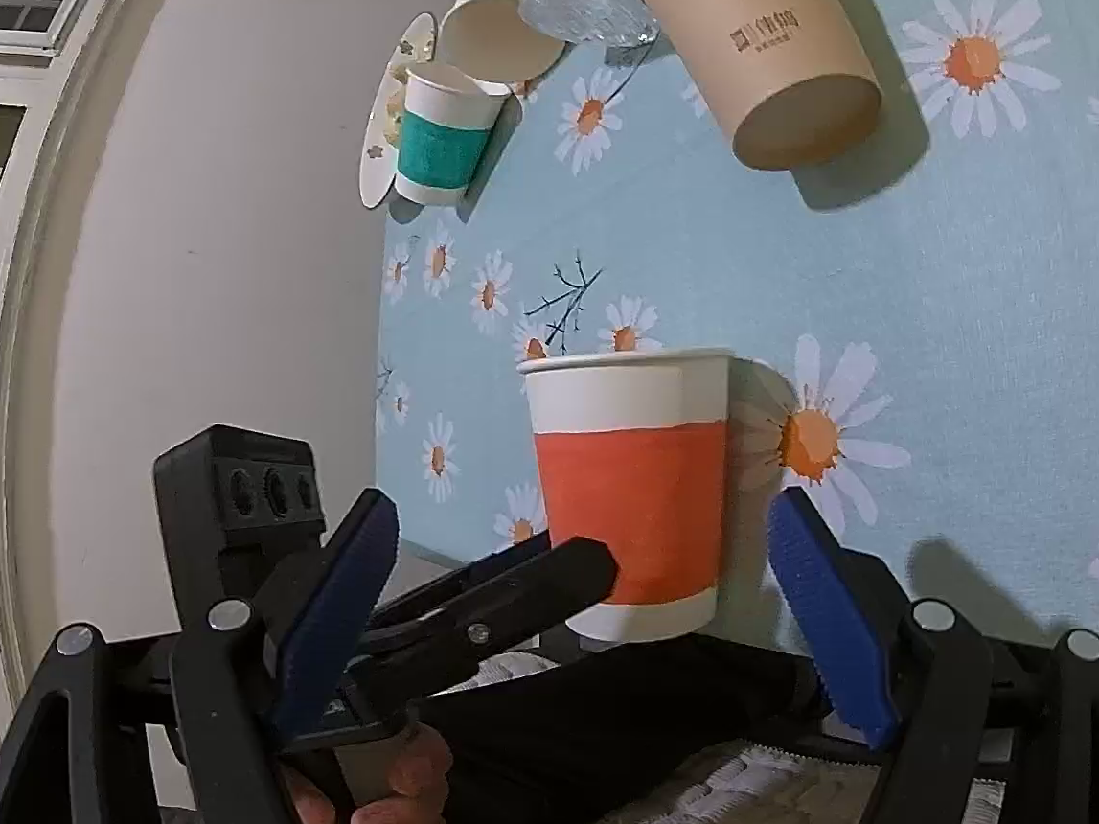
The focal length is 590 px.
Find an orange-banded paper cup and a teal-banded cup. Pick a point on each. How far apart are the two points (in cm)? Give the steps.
Orange-banded paper cup: at (629, 432), depth ≈ 16.8 cm
Teal-banded cup: at (448, 108), depth ≈ 35.6 cm
Difference in the image plane ≈ 20.6 cm
Depth difference = 35.6 − 16.8 = 18.8 cm
Straight-line distance = √(difference in the image plane² + depth difference²) = √(20.6² + 18.8²) = 27.9 cm
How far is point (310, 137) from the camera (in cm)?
82.3
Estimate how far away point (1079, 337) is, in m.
0.109
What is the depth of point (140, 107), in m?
0.652
